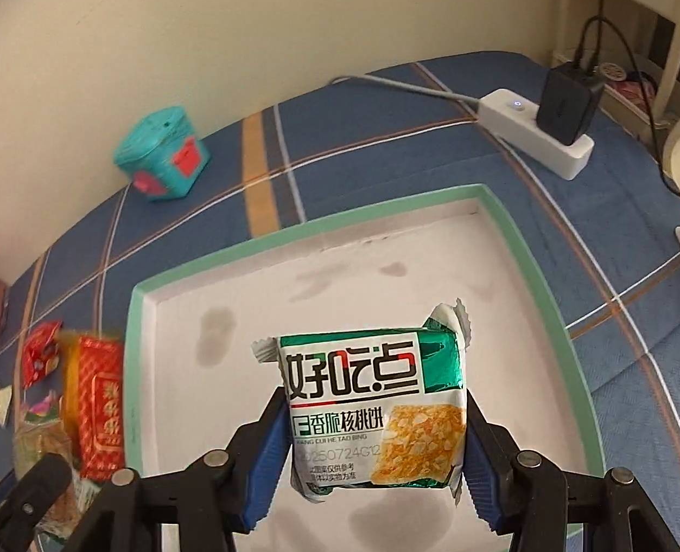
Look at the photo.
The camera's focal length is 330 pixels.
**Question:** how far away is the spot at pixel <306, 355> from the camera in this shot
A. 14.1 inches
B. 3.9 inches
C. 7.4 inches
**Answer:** B.

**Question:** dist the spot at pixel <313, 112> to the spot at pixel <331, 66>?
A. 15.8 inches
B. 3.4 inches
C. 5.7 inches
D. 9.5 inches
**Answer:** B.

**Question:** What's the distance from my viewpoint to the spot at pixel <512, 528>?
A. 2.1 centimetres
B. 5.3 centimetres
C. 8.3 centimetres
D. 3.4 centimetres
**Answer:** B.

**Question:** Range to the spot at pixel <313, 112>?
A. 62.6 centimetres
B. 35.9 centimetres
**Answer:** B.

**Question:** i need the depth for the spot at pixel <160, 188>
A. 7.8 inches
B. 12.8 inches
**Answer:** B.

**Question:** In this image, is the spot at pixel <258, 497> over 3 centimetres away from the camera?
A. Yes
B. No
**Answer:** A.

